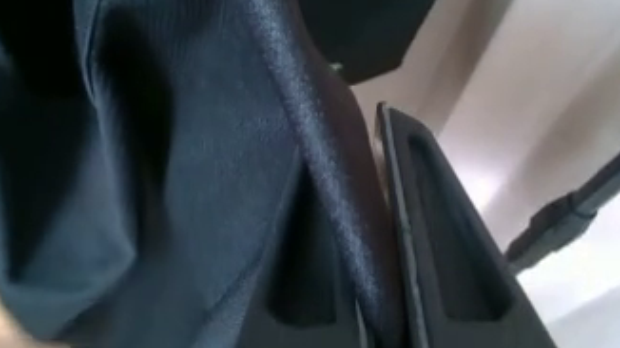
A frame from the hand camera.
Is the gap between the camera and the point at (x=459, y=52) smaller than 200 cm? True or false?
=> true
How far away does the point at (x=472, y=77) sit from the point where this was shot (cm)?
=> about 69.9 cm
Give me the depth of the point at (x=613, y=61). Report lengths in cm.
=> about 54.3 cm
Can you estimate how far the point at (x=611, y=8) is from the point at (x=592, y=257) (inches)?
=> about 13.9 in
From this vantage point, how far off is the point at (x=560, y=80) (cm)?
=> about 60.3 cm
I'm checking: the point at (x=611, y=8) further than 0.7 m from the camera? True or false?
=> false
